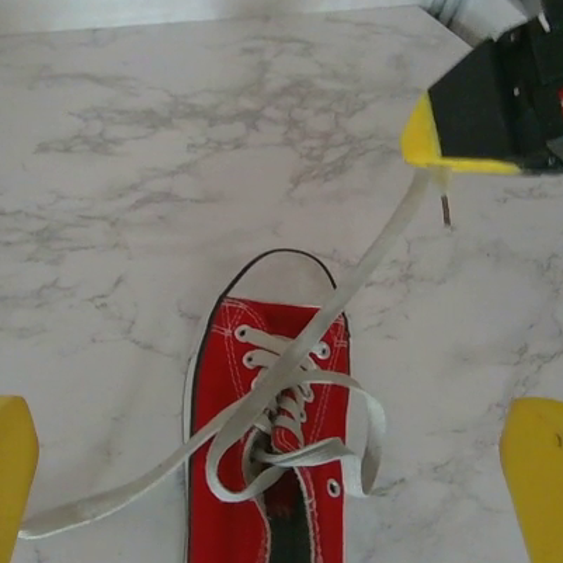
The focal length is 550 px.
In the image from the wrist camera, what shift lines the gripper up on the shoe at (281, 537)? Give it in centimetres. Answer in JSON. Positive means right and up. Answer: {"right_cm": 0.6, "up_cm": -13.2}
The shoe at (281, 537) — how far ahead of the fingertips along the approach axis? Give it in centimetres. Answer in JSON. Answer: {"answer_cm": 6.6}
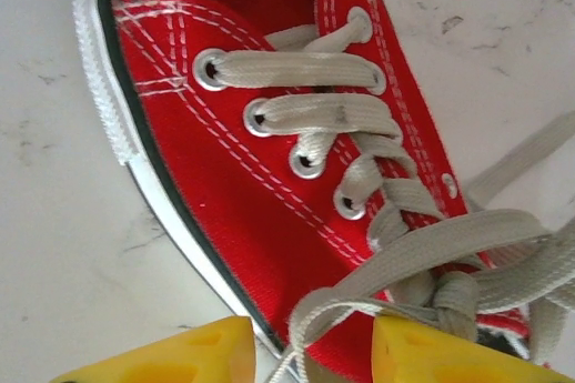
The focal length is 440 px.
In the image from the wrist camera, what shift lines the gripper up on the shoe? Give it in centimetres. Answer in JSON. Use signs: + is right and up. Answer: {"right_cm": -1.2, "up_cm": 3.8}
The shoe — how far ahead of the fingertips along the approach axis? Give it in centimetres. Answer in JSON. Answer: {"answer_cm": 3.6}
